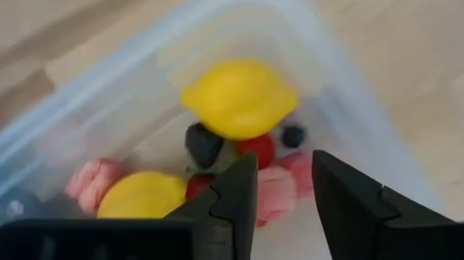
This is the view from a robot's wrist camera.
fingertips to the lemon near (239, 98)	0.05 m
